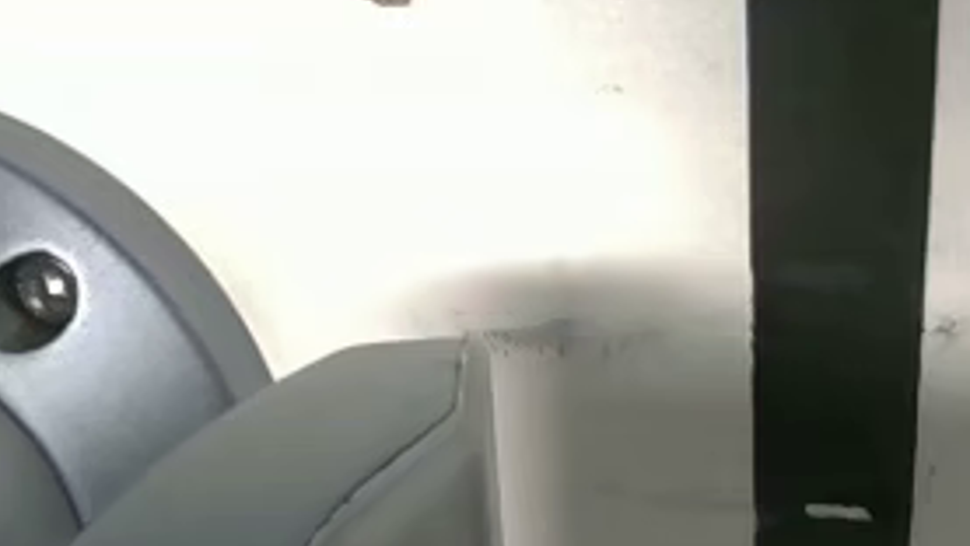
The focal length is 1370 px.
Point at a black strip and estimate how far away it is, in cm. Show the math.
Position in the image: (842, 334)
Edge pixels: (755, 347), (919, 355)
Span in the image = √((919 − 755)² + (355 − 347)²) = 164 px
Actual span ≈ 1.9 cm
Distance = focal length × actual span / span in the image = 1370 × 1.9 / 164 = 15.9 cm
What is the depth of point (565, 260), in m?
0.168
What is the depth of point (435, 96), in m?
0.162
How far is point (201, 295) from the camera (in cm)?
18.0
